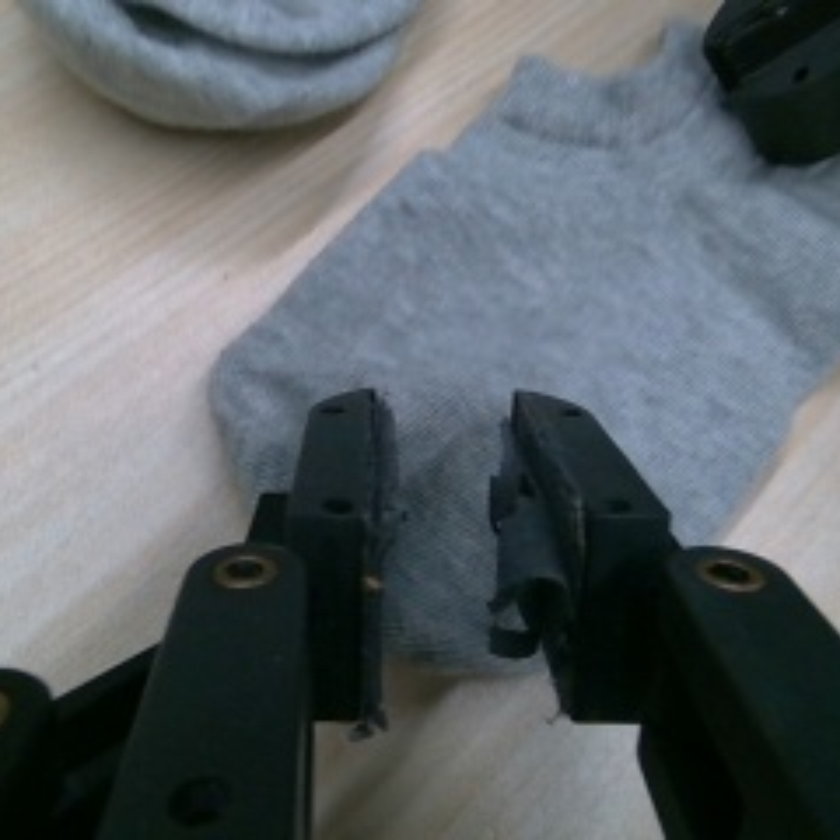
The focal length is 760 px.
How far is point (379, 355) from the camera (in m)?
0.111
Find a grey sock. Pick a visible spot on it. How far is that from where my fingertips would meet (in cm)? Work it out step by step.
Where the fingertips would meet: pixel (449, 433), depth ≈ 11.2 cm
Grey sock: pixel (589, 260), depth ≈ 12.7 cm
Forward = object depth − fingertip depth = 12.7 − 11.2 = 1.5 cm
Right of the fingertips ≈ 2.5 cm
Down from the fingertips ≈ -2.9 cm
Straight-line distance = √(forward² + right² + down²) = √(1.5² + 2.5² + (-2.9)²) = 4.1 cm
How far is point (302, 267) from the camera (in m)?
0.134
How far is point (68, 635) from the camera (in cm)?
10.5
